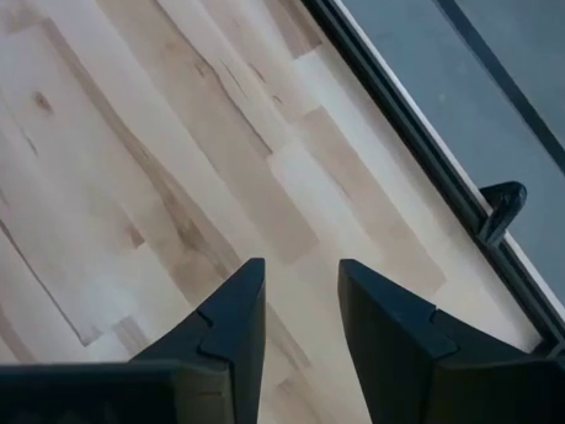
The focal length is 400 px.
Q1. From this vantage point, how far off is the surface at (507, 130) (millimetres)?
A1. Looks like 1515 mm.

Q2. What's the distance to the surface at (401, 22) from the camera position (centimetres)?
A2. 149.2 cm.

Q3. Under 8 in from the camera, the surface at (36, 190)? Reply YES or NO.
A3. NO

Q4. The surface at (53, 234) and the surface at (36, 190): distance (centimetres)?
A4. That's roughly 4.1 cm.

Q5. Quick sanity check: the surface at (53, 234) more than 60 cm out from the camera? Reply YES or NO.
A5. NO

